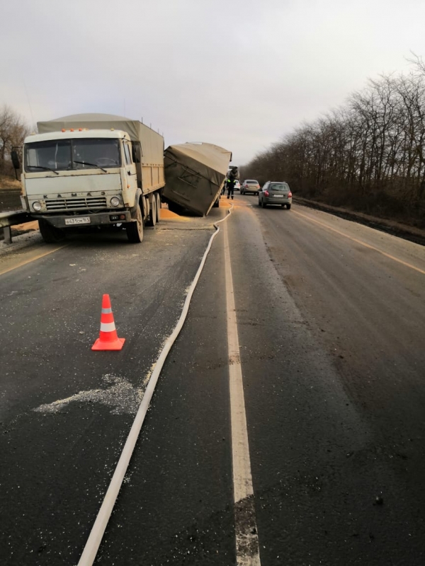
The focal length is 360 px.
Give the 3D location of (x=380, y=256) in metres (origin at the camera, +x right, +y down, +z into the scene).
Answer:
(4.66, -0.74, 10.08)

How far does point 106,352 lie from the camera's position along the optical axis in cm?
411

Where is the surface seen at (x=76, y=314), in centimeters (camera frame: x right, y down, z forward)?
(-195, 45, 522)

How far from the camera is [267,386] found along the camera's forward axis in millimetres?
3514

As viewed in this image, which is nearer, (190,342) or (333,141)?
(190,342)

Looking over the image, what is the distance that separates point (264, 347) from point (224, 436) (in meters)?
1.67

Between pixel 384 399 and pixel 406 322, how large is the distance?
2.26m

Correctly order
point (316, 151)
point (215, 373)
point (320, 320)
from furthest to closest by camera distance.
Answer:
1. point (316, 151)
2. point (320, 320)
3. point (215, 373)

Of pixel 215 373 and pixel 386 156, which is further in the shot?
pixel 386 156

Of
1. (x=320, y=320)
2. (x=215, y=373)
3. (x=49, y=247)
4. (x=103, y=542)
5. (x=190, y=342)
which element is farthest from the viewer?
(x=49, y=247)

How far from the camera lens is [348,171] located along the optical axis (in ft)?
106

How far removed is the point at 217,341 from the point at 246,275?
129 inches

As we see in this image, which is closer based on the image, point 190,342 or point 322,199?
point 190,342

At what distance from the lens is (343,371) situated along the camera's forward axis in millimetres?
3859

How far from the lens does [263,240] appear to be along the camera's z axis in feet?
39.3

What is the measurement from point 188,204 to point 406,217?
38.0 feet

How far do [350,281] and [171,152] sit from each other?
11973mm

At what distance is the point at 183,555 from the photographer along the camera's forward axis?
1.92 m

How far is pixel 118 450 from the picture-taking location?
8.64 feet

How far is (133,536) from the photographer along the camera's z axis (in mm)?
2004

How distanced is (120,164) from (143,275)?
3.65 metres

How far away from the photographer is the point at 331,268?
840 centimetres

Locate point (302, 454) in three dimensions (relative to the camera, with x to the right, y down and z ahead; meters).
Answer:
(0.66, 1.26, 2.66)
